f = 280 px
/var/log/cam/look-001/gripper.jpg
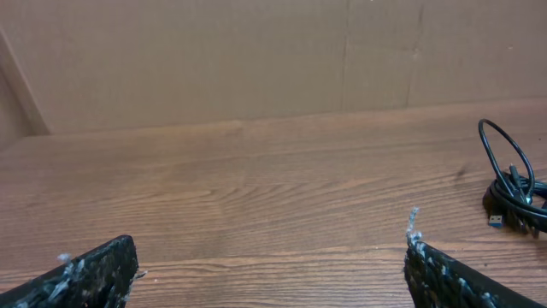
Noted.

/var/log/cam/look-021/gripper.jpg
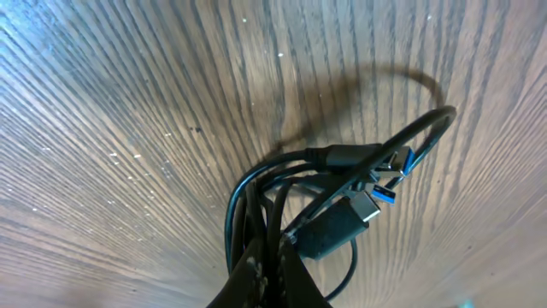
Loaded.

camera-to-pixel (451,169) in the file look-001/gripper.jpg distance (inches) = 15.8
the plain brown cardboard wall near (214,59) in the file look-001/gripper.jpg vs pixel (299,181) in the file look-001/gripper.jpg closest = pixel (299,181) in the file look-001/gripper.jpg
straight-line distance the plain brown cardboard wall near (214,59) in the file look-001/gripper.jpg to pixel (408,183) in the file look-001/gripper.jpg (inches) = 16.6
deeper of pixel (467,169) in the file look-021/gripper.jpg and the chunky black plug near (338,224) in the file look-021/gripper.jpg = pixel (467,169) in the file look-021/gripper.jpg
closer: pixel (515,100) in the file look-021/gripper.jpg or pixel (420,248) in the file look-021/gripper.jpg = pixel (515,100) in the file look-021/gripper.jpg
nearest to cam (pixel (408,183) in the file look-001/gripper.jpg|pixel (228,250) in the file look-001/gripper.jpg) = pixel (228,250) in the file look-001/gripper.jpg
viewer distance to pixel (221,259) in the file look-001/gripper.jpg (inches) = 11.7
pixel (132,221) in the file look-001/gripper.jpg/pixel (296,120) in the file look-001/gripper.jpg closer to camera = pixel (132,221) in the file look-001/gripper.jpg
